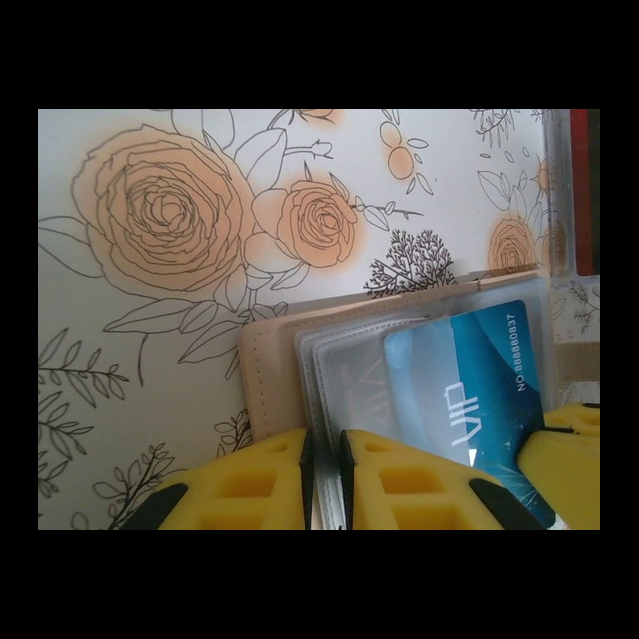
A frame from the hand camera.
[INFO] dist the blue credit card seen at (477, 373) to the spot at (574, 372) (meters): 0.116
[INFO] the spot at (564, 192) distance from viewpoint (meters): 0.176
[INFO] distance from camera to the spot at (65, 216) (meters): 0.071
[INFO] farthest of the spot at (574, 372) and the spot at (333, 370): spot at (574, 372)
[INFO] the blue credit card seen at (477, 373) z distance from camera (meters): 0.115
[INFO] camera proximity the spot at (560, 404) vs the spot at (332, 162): spot at (332, 162)
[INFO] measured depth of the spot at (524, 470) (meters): 0.120
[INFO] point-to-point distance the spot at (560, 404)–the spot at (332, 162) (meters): 0.178
